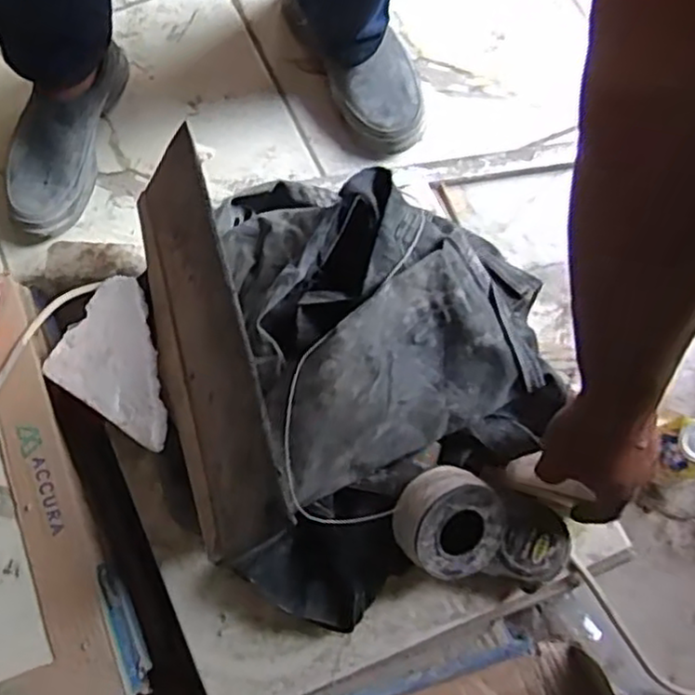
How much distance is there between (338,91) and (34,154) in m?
0.377

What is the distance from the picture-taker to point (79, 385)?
23.35 inches

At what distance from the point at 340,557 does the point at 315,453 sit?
10.3 centimetres

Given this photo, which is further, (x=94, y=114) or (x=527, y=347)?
(x=94, y=114)

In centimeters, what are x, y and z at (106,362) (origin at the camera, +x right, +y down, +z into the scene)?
(-22.1, 1.4, 60.1)

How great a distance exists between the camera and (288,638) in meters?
0.616

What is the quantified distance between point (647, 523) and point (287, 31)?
2.396ft

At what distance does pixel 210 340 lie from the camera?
557 mm

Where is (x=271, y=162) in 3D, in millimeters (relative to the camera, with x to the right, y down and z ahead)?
(-105, -234, 881)

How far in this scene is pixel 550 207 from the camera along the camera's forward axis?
926 mm

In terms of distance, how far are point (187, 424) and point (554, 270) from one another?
0.521 m

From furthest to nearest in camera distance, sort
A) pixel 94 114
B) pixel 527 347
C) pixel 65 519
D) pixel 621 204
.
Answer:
pixel 94 114, pixel 527 347, pixel 65 519, pixel 621 204

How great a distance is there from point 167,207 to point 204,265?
103 mm

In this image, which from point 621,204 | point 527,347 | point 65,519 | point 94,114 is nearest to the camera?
point 621,204

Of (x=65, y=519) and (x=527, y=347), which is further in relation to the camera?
(x=527, y=347)

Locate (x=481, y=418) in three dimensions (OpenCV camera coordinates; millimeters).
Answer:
(107, 62, 646)

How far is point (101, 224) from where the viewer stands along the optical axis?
0.819 meters

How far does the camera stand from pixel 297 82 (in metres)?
0.912

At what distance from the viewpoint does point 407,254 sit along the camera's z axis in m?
0.596

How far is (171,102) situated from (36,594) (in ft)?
2.050

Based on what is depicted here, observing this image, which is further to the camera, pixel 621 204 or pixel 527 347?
pixel 527 347

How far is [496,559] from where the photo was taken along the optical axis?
2.068 ft

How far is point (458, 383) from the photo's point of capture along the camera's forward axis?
0.634 m
